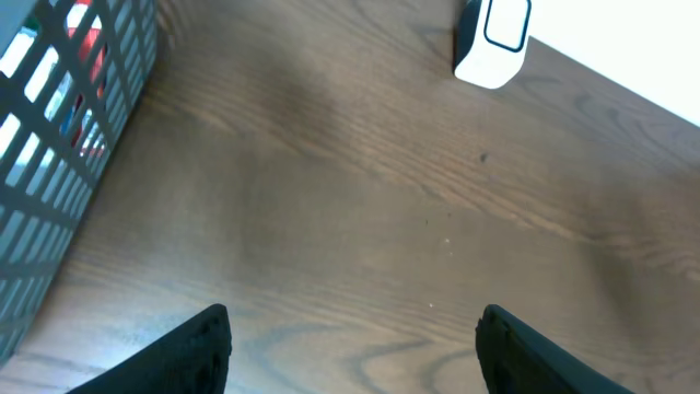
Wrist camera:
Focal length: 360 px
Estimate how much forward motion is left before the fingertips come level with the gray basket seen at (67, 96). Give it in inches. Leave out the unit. 4.6
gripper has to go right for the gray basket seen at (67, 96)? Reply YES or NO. NO
